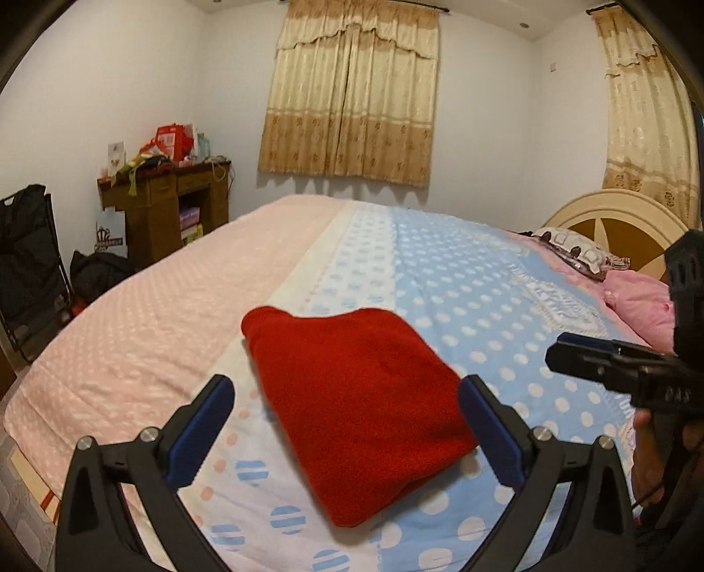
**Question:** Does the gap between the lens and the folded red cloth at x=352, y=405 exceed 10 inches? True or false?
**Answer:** false

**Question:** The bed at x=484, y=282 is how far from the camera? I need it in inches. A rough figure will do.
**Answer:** 25 inches

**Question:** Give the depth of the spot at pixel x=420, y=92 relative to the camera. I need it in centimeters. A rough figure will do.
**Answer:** 172 centimeters

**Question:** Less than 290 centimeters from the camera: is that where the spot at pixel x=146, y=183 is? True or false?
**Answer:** true

